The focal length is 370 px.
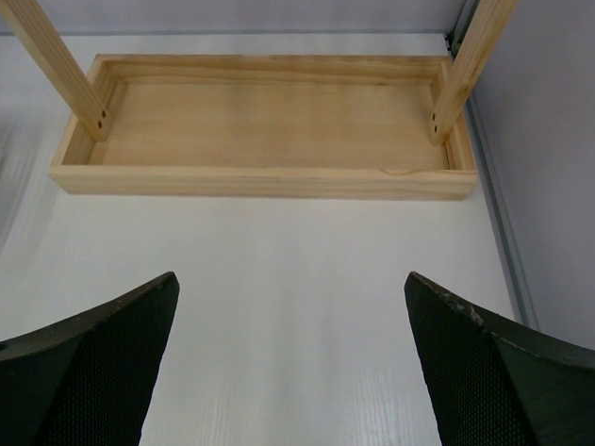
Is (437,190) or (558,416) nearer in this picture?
(558,416)

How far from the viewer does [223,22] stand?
703 millimetres

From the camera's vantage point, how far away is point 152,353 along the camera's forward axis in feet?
0.398

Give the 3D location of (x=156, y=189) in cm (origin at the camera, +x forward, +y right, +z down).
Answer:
(51.7, -19.8, -4.6)

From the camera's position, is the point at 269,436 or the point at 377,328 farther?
the point at 377,328

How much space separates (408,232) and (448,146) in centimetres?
14.8

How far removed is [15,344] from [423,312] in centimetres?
11.5

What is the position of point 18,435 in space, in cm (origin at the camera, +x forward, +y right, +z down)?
(6.5, -5.0, 3.8)

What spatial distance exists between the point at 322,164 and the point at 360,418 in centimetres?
33.5

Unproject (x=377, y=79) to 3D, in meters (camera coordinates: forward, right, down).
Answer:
(0.609, 0.132, -0.236)

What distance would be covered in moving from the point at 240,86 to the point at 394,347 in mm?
472

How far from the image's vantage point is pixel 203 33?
2.319ft

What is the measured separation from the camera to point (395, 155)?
55.1 centimetres

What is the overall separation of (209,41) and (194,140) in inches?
9.70

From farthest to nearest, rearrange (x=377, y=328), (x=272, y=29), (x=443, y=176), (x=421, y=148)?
(x=272, y=29) > (x=421, y=148) > (x=443, y=176) > (x=377, y=328)

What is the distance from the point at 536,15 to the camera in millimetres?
494

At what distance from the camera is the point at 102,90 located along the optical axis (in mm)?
585

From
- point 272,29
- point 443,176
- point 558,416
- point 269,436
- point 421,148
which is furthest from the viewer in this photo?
point 272,29

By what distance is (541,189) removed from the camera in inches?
18.84

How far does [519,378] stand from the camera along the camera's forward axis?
7.4 centimetres

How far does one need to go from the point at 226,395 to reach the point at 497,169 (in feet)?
1.689

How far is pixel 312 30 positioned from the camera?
2.317 ft

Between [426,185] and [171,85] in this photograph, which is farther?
[171,85]
